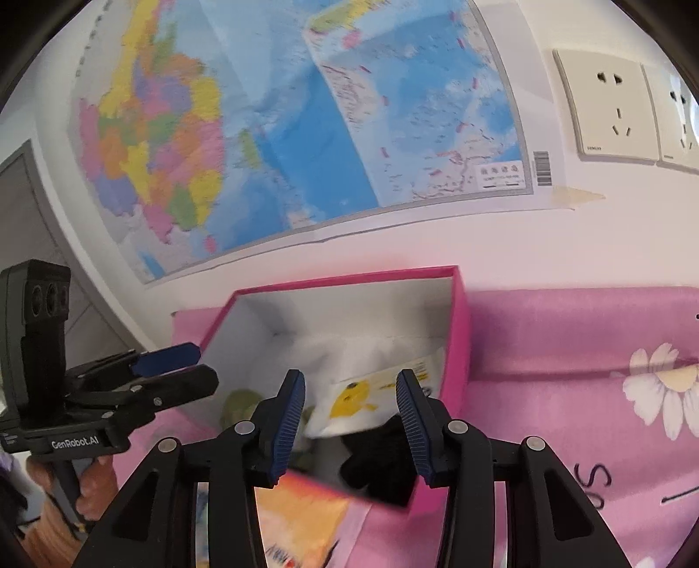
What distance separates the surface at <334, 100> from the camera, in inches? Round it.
Approximately 7 in

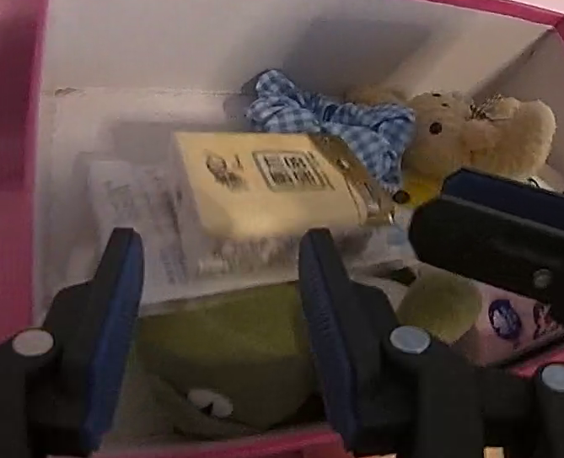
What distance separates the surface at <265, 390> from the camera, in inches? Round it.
Approximately 7 in

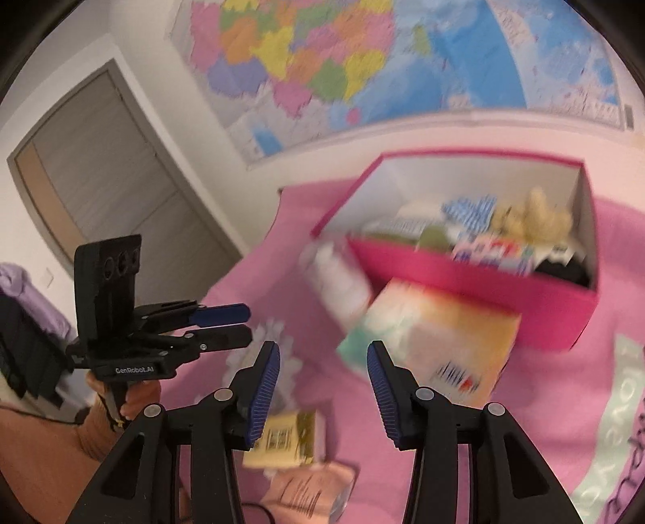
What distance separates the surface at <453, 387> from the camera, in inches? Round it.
Approximately 5 in

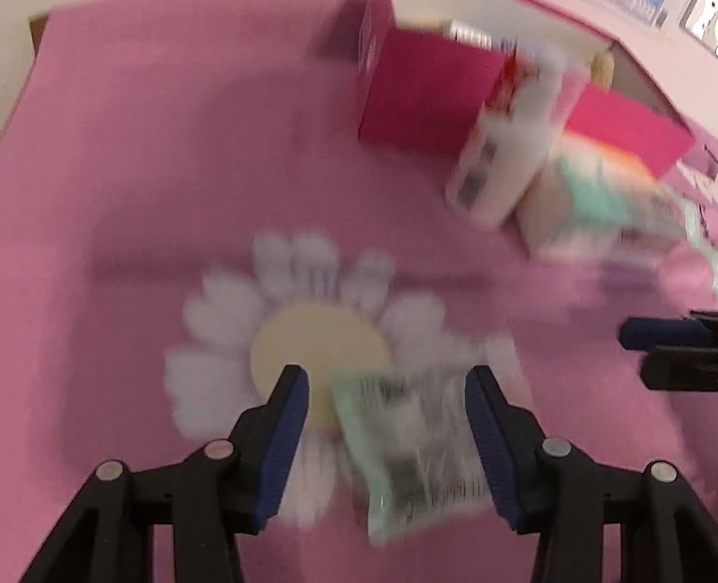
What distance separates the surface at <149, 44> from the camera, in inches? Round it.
Approximately 11 in

